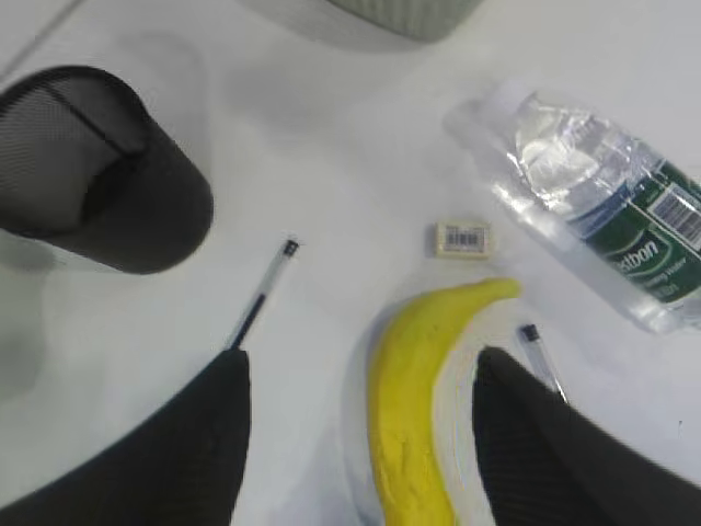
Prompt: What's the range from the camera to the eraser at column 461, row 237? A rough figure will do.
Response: Approximately 32 cm.

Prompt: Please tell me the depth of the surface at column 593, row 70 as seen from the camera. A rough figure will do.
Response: The depth is 35 cm.

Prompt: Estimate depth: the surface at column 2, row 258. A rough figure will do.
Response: Roughly 33 cm from the viewpoint.

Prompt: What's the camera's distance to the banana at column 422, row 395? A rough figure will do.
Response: 28 cm, roughly.

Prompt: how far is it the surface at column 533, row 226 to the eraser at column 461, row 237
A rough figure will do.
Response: Roughly 5 cm in a straight line.

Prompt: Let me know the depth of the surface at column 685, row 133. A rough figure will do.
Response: 34 cm or so.

